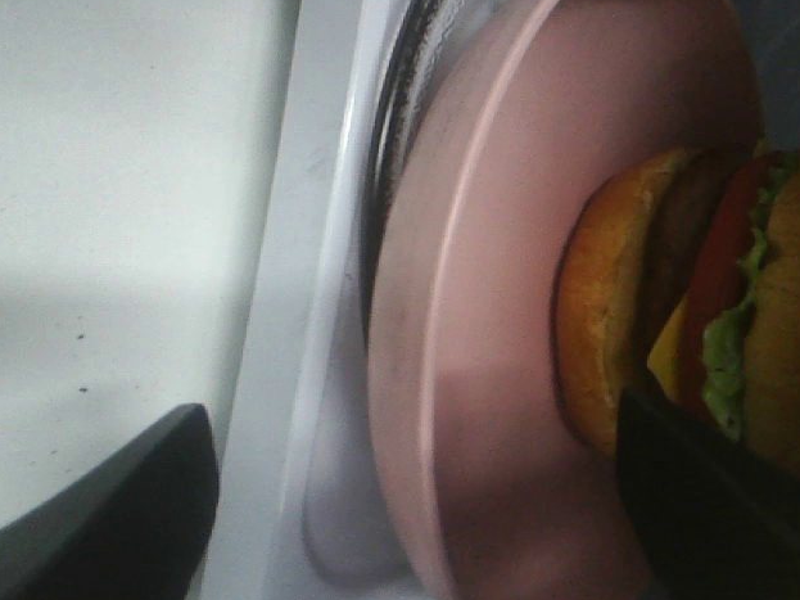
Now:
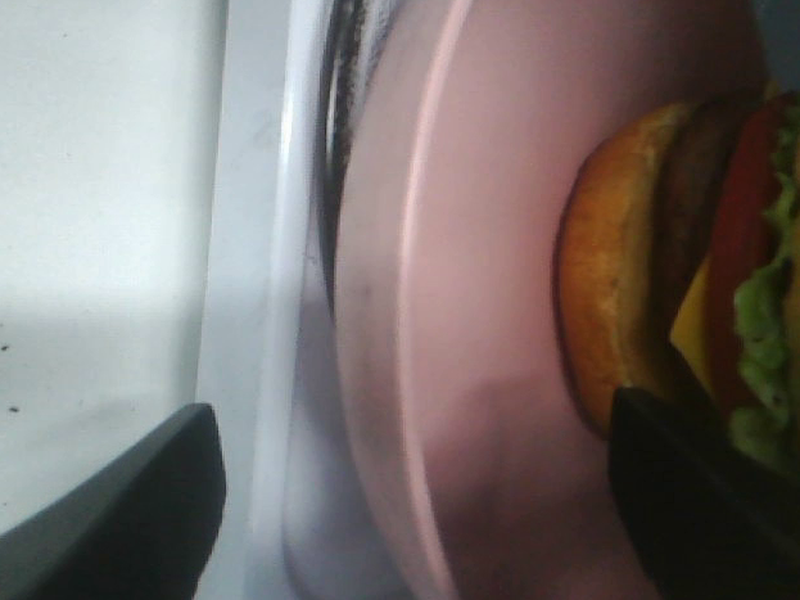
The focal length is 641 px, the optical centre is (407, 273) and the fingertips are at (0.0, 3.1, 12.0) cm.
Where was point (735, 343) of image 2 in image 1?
[701, 371]
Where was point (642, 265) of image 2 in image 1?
[630, 297]
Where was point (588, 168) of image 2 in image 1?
[592, 205]
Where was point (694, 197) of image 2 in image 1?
[681, 241]
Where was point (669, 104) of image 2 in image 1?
[670, 151]
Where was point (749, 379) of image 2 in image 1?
[709, 403]
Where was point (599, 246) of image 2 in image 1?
[594, 277]
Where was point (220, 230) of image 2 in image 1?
[270, 248]
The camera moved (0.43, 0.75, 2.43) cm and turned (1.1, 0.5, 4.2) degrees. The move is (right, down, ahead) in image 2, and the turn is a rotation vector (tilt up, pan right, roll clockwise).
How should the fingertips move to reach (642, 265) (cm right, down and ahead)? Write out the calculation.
Match in image 1: (630, 297)
Lens distortion: small
Without the rotation = (630, 297) rotated by (-1.1, -0.5, -4.2) degrees = (626, 293)
Parallax in y = 293 - 265 = 28 px
Pixels from centre = 293 - 273 = 20 px
Depth = (focal length * move down - pixels from centre * move ahead) / parallax = (641 * 0.75 - 20 * 2.43) / 28 = (480.75 - 48.6) / 28 = 432.15 / 28 = 15.4 cm
Right of the camera = (x - centre x) * depth / focal length = (642 - 407) * 15.4 / 641 = 5.6 cm
Down from the camera = (y - centre y) * depth / focal length = (265 - 273) * 15.4 / 641 = -0.2 cm
Offset = (right, down, depth) - fingertips = (5.6, -0.2, 15.4) - (0.0, 3.1, 12.0) = (5.6, -3.3, 3.4) cm
Is that point where the fingertips would close? no
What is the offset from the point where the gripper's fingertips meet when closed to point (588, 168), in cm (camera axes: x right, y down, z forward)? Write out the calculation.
Match in image 1: (592, 205)
Lens distortion: small
Without the rotation = (592, 205) rotated by (-1.1, -0.5, -4.2) degrees = (581, 204)
Parallax in y = 204 - 168 = 36 px
Pixels from centre = 204 - 273 = -69 px
Depth = (focal length * move down - pixels from centre * move ahead) / parallax = (641 * 0.75 - (-69) * 2.43) / 36 = (480.75 - (-167.67)) / 36 = 648.42 / 36 = 18.0 cm
Right of the camera = (x - centre x) * depth / focal length = (588 - 407) * 18.0 / 641 = 5.1 cm
Down from the camera = (y - centre y) * depth / focal length = (168 - 273) * 18.0 / 641 = -2.9 cm
Offset = (right, down, depth) - fingertips = (5.1, -2.9, 18.0) - (0.0, 3.1, 12.0) = (5.1, -6.0, 6.0) cm
Is that point where the fingertips would close? no
